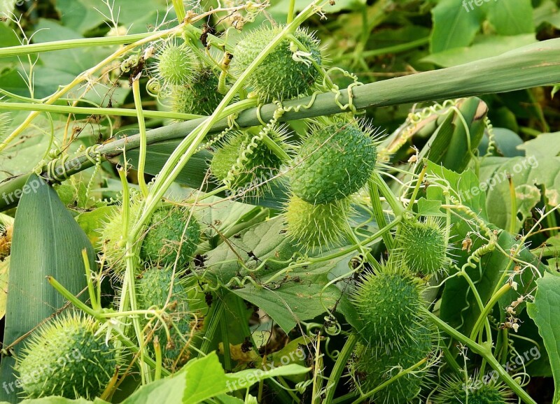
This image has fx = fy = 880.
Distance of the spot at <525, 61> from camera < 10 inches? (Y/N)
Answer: N
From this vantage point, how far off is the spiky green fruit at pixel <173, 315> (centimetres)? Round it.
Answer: about 40 centimetres
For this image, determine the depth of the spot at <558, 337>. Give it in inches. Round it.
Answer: about 17 inches
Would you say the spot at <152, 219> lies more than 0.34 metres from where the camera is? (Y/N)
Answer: Y
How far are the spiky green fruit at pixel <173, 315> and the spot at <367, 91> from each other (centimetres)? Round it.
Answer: about 14 centimetres
